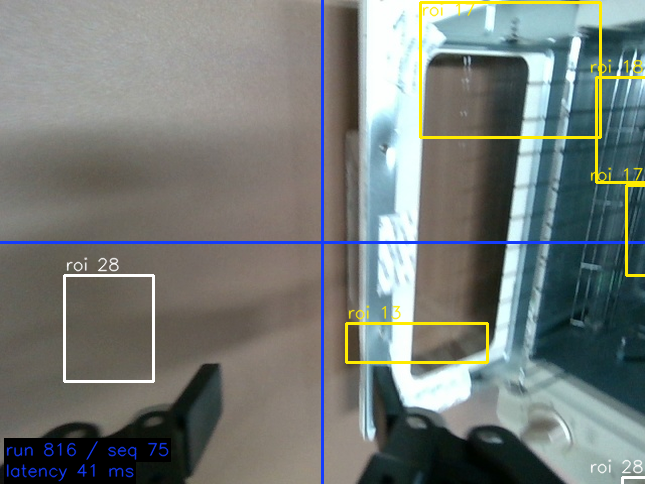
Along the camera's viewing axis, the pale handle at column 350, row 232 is 268 mm out.
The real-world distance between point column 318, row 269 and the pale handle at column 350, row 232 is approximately 33 mm.
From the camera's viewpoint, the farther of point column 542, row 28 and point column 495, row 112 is point column 495, row 112.
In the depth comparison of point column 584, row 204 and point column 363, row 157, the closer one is point column 363, row 157.
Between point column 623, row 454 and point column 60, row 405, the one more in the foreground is point column 60, row 405.
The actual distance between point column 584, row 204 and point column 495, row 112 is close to 117 mm.
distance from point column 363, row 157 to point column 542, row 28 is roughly 152 mm
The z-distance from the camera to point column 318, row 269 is 263 mm.
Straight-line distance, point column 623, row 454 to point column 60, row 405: 364 mm.
